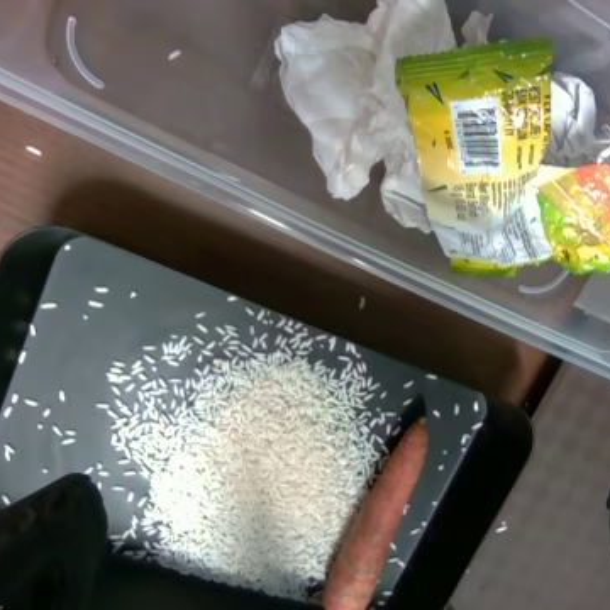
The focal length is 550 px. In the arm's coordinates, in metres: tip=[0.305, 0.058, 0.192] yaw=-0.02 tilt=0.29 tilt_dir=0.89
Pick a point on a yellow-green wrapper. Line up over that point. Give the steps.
Yellow-green wrapper: at (476, 143)
Spot straight below the gripper: (281, 284)
Offset right in the picture ≈ 0.074 m
Offset up in the picture ≈ 0.068 m
Picture right, in the arm's axes = (cos(yaw), sin(yaw)) = (cos(-0.02), sin(-0.02)) = (1.000, -0.020)
Picture up, in the arm's axes = (-sin(yaw), cos(yaw)) = (0.020, 1.000)
Move = offset right × picture right + offset up × picture up = 0.074 × (1.000, -0.020) + 0.068 × (0.020, 1.000) = (0.075, 0.067) m
New position = tip + move = (0.305, 0.058) + (0.075, 0.067) = (0.380, 0.125) m
Length of the move = √(0.075² + 0.067²) = 0.101 m
Already lined up (within 0.02 m)? 0.101 ≥ 0.02, so no
